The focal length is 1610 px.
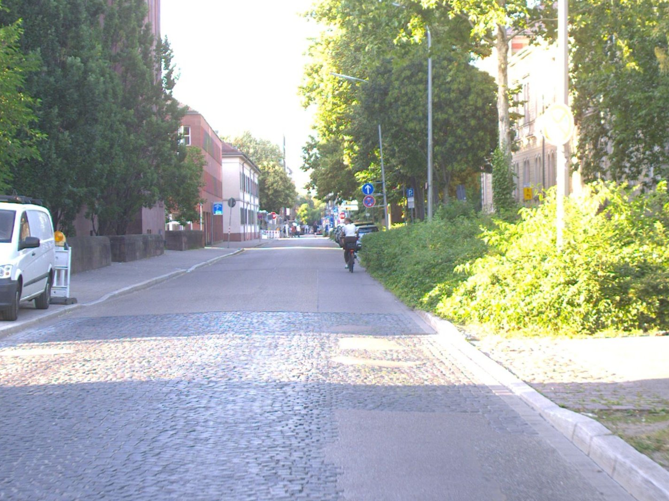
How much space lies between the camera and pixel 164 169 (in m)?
64.8

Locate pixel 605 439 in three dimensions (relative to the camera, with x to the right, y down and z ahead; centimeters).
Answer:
(171, 119, 1018)

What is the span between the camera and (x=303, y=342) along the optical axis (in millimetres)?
19696

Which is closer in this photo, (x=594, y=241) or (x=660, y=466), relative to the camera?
(x=660, y=466)

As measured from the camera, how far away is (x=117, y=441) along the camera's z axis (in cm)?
1054

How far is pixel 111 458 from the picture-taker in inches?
389

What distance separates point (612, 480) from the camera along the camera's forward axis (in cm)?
926

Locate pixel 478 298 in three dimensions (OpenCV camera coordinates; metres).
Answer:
(2.10, 0.69, 23.37)

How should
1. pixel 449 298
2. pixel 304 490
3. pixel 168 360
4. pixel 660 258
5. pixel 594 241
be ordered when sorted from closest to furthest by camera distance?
pixel 304 490 → pixel 168 360 → pixel 594 241 → pixel 660 258 → pixel 449 298

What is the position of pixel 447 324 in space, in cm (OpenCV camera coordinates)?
(165, 108, 2354)

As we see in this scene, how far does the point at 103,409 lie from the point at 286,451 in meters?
2.67

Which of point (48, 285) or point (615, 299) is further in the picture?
point (48, 285)

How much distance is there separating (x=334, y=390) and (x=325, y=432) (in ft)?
9.39

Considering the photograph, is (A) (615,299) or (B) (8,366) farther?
(A) (615,299)

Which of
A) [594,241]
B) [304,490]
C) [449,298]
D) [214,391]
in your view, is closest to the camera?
[304,490]

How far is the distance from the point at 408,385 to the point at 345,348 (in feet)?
14.5

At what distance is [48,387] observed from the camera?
47.4 feet

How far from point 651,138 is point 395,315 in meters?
47.3

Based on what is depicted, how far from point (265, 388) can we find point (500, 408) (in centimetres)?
231

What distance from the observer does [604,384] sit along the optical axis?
14.2 meters

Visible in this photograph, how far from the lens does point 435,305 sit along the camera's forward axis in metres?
26.1

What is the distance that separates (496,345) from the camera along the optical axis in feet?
62.3

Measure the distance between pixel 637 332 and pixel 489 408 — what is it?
7.53 metres
